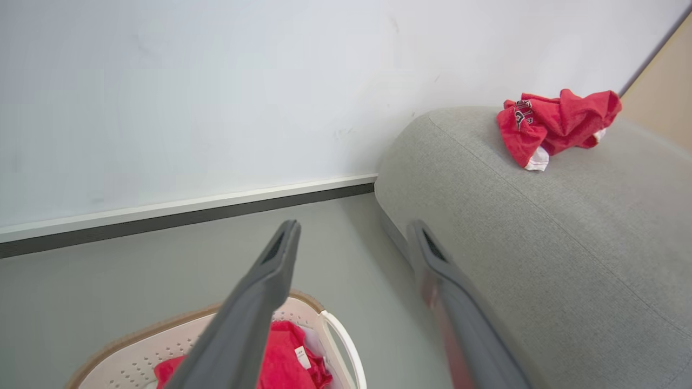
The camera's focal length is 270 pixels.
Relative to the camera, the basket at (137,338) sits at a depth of 29.3 cm.
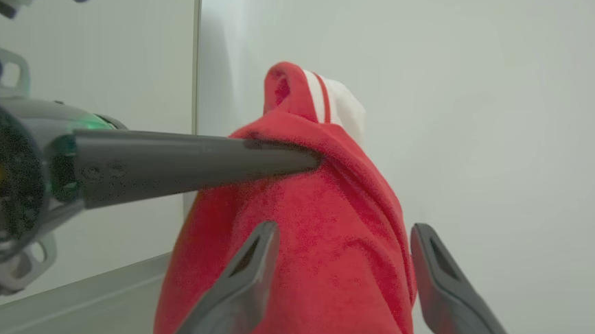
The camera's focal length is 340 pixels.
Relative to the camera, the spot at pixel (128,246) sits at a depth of 84.3 cm.
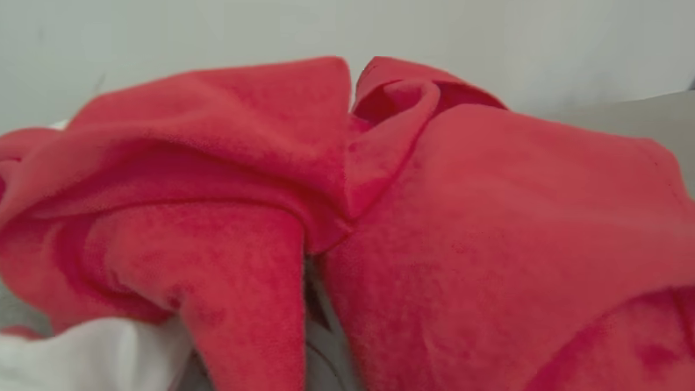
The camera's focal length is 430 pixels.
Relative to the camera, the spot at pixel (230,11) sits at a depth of 30.9 cm.
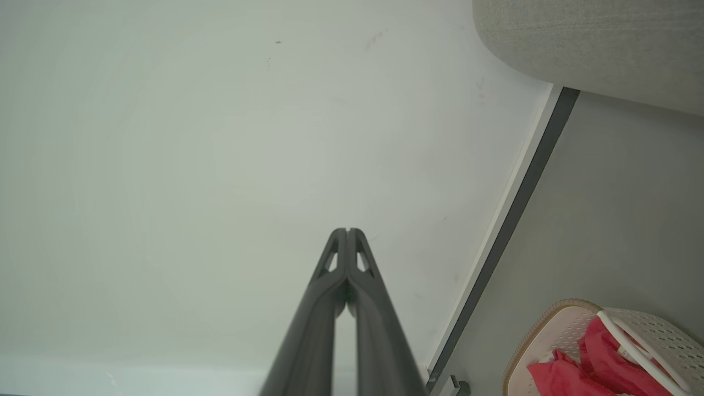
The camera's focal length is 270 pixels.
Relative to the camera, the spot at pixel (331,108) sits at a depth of 52.1 cm.
